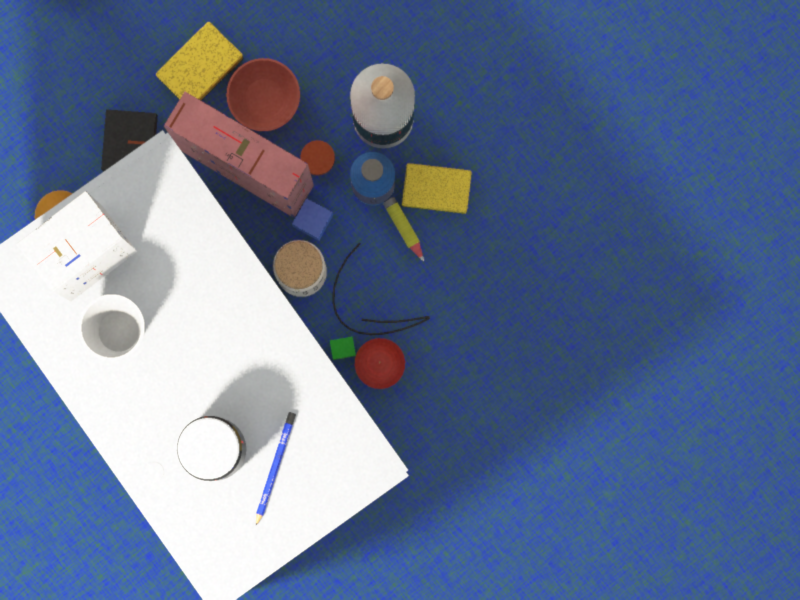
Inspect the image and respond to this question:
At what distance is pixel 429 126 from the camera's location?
3904mm

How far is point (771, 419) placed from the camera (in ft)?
12.72

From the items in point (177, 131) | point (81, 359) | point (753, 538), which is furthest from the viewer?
point (753, 538)

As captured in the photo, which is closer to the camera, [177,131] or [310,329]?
[177,131]

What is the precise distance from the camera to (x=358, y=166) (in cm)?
375.3

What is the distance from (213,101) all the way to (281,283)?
12.37 inches

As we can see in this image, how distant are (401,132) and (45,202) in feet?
1.70

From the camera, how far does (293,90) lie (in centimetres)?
388.7

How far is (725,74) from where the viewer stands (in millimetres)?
3910

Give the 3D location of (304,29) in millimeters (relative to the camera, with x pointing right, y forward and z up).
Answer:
(-139, 3913, 394)

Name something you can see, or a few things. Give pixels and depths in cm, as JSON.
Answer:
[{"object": "pencil", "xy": [275, 466], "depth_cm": 326.0}, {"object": "cube", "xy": [312, 219], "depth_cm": 385.2}]

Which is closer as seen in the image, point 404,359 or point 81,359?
point 81,359

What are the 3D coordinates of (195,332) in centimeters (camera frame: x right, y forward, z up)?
(-24.9, 328.0, -4.0)

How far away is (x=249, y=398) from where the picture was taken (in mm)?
3275

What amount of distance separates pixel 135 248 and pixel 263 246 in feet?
2.03

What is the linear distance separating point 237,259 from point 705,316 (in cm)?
88.1

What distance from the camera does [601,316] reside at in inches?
153.02

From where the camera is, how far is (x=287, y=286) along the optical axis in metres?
3.77
